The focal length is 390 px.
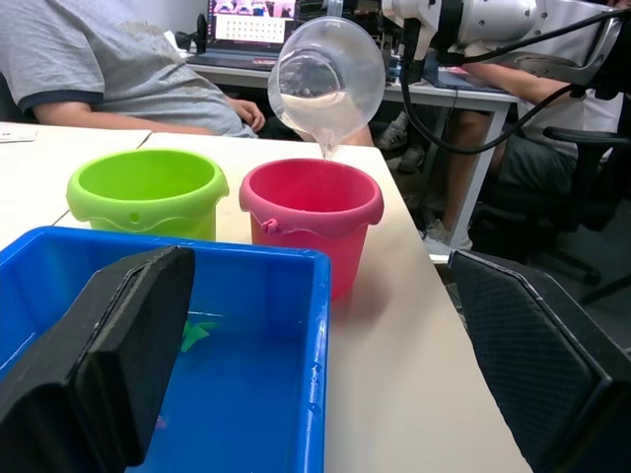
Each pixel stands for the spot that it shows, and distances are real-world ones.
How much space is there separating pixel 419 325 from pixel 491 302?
263 millimetres

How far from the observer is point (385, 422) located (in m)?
0.24

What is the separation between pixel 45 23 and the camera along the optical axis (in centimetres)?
77.0

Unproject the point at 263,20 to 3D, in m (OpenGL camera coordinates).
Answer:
(-0.176, 0.767, -1.360)

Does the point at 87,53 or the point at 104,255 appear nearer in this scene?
the point at 104,255

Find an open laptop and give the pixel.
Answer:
[259,29]

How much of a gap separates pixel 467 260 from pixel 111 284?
0.248 ft

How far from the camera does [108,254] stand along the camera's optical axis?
0.889 feet

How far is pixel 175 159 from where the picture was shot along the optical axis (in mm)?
366

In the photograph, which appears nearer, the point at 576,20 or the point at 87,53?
the point at 576,20

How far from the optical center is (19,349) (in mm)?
231

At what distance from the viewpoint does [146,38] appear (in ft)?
2.93

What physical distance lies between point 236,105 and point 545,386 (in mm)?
1052

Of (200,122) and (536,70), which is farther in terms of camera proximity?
(200,122)

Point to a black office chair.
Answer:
(582, 187)

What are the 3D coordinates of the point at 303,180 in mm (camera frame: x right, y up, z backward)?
(-10, 53, -374)

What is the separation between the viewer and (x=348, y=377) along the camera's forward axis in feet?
0.89

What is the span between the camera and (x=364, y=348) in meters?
0.30

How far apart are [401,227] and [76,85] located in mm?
726
